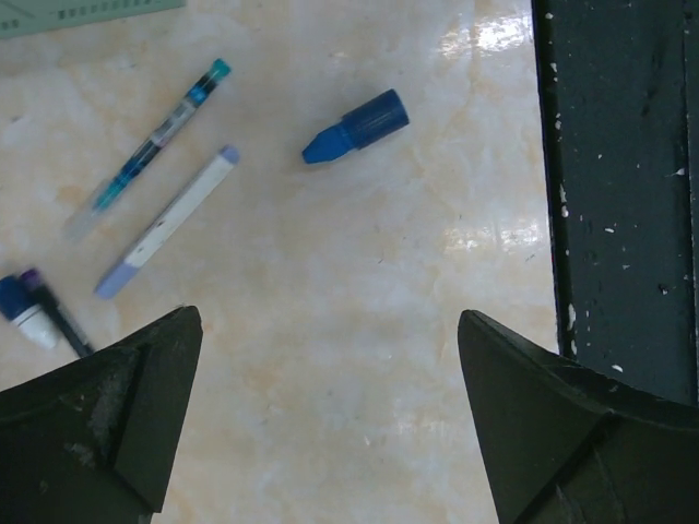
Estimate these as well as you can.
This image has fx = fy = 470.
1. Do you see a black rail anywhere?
yes
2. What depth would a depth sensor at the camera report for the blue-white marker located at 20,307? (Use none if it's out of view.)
27.6 centimeters
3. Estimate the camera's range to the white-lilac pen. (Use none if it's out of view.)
26.9 centimeters
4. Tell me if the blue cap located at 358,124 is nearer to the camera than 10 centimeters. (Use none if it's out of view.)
no
